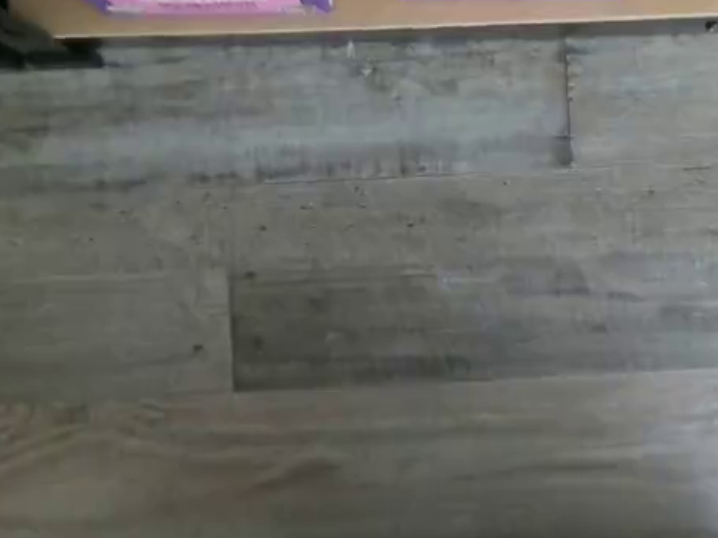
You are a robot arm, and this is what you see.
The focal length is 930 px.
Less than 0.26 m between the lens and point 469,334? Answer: nope
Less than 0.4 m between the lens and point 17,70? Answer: nope
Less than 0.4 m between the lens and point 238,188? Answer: nope
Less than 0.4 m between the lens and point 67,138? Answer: nope
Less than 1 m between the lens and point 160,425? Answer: yep
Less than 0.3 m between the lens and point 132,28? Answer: nope
